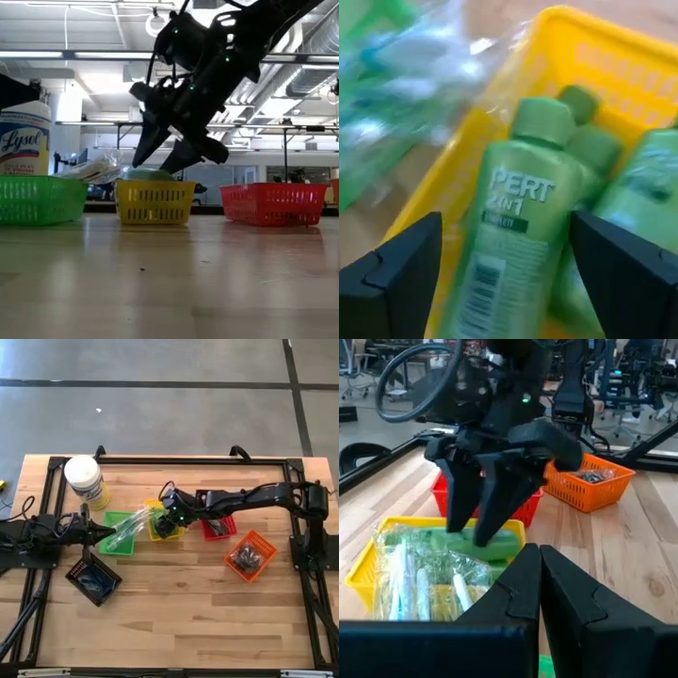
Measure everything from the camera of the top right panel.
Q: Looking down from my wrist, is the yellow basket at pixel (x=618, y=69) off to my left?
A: no
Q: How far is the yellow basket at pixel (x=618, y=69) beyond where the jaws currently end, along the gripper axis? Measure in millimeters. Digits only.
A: 45
